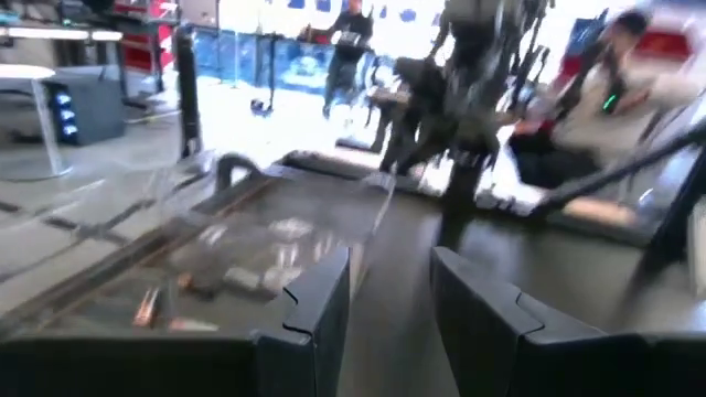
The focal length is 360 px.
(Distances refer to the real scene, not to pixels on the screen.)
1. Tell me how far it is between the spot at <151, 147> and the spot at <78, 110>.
Estimated: 58 cm.
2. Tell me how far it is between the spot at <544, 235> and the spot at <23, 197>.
Estimated: 261 cm.
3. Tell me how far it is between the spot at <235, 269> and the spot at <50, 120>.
Estimated: 315 cm.
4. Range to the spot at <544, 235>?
Its depth is about 64 cm.
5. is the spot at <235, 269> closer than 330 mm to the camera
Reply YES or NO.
NO
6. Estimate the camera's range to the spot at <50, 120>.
Estimated at 263 cm.
